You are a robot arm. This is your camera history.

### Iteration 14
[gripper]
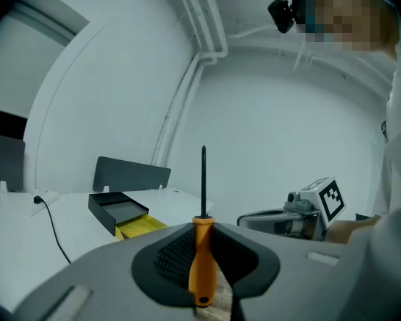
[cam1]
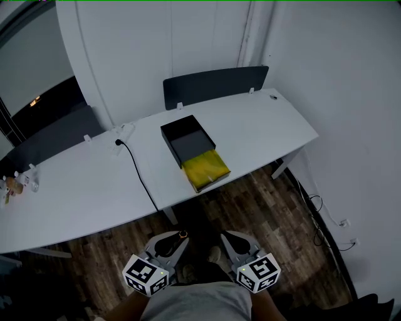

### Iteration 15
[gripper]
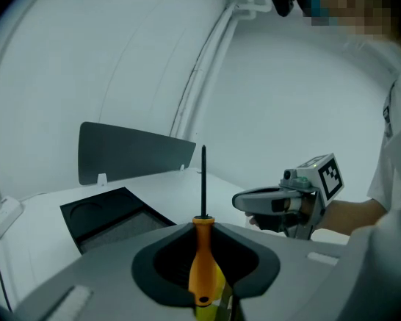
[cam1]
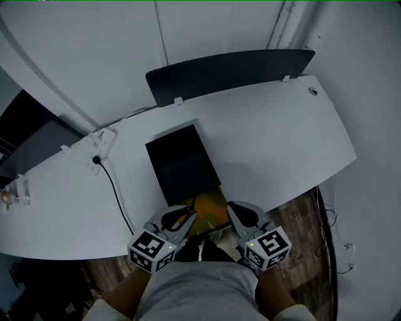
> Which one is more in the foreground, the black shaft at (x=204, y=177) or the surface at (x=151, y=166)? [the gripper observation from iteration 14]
The black shaft at (x=204, y=177).
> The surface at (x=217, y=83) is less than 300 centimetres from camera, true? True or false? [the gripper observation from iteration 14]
True.
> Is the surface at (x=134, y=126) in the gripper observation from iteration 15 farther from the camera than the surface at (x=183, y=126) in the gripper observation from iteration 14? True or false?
False.
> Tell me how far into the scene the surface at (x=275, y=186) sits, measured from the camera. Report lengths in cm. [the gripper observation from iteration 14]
About 104.4 centimetres.
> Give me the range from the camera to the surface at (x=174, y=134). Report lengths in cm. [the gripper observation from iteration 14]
About 137.4 centimetres.
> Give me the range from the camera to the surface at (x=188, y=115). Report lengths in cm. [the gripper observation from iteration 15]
About 77.6 centimetres.
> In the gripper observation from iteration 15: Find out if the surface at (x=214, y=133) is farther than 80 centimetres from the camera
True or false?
True.
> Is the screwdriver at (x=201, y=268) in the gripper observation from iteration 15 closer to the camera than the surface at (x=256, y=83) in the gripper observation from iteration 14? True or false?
True.
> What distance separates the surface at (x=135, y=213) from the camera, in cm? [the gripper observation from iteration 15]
About 25.3 centimetres.
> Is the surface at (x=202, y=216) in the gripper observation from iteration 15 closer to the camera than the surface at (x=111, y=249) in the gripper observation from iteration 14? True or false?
False.
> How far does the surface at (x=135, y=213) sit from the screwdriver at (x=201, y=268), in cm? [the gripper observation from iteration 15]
About 24.3 centimetres.
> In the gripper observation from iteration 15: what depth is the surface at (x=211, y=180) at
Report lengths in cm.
About 91.1 centimetres.
